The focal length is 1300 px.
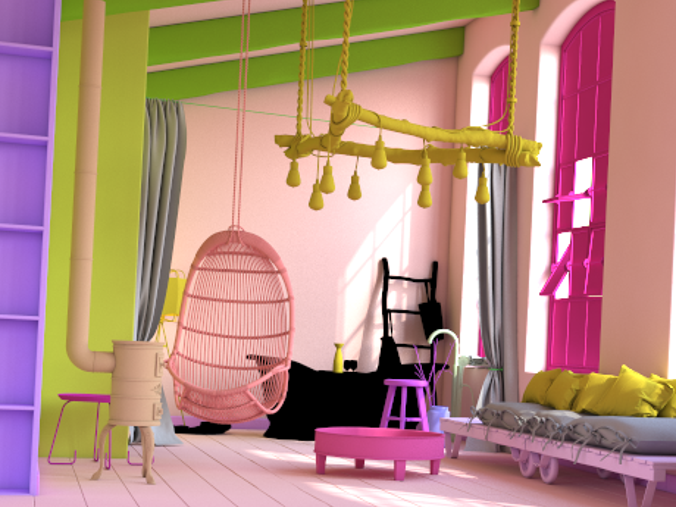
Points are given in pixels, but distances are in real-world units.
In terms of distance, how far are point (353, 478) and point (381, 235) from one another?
16.3 ft

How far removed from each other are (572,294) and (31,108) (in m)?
5.04

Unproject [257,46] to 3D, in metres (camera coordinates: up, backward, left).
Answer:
(1.65, -10.65, 0.63)

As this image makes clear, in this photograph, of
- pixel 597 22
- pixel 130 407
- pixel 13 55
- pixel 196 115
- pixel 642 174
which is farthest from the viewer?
pixel 196 115

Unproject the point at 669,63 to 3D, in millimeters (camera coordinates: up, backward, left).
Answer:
(1292, -8780, -2253)

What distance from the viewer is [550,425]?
8.41m

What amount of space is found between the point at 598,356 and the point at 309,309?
144 inches

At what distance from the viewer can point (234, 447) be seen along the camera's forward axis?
10479 mm

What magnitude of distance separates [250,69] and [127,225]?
3.80 meters

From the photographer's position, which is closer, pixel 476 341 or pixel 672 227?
pixel 672 227

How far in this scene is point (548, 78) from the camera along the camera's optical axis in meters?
11.2

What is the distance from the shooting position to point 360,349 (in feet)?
42.6

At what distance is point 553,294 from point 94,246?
3.76m

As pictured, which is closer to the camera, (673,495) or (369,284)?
(673,495)

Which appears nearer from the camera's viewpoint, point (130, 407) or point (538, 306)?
point (130, 407)

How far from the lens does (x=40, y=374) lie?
697 centimetres

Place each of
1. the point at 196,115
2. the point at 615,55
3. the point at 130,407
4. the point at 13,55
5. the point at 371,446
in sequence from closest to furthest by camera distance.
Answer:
1. the point at 13,55
2. the point at 130,407
3. the point at 371,446
4. the point at 615,55
5. the point at 196,115

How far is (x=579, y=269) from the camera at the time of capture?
34.5 feet

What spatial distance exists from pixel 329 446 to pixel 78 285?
1928 mm

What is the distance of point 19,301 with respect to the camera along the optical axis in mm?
7193

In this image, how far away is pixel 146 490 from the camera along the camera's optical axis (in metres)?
7.37

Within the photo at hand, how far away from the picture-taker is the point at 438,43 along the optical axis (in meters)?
13.2

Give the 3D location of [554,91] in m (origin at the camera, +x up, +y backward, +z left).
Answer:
(1.39, -11.18, -1.87)
